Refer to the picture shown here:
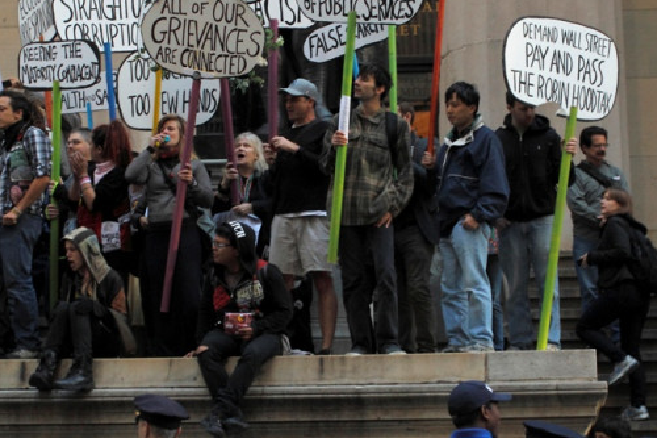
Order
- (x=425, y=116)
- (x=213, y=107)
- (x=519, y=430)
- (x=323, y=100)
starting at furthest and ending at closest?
(x=425, y=116) → (x=323, y=100) → (x=213, y=107) → (x=519, y=430)

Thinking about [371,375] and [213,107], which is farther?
[213,107]

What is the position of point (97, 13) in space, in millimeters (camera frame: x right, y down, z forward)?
(-1775, -1578, 14339)

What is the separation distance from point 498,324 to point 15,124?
356 centimetres

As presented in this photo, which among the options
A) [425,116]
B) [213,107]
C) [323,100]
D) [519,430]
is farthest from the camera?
[425,116]

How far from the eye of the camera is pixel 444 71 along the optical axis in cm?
1955

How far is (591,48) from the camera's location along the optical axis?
1243 cm

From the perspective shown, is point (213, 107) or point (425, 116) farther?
point (425, 116)

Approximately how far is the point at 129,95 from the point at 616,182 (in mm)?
4207

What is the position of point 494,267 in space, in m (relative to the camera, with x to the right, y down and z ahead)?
(1.13, 0.33, 12.80)

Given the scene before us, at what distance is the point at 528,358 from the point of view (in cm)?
1118

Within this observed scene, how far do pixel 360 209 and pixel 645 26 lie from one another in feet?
36.3

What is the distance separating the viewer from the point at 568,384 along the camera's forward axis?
11.1m

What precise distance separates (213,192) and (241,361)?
1.84 metres

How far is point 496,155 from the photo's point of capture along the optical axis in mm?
11966

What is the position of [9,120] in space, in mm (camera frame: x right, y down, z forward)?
(-2171, -673, 12659)

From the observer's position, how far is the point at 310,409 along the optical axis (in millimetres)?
11255

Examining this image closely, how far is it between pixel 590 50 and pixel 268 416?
331cm

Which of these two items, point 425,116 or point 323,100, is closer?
point 323,100

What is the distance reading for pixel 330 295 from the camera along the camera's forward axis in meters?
12.3

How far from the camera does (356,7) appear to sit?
12979mm

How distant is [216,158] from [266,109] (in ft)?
3.20

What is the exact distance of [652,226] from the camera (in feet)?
69.9
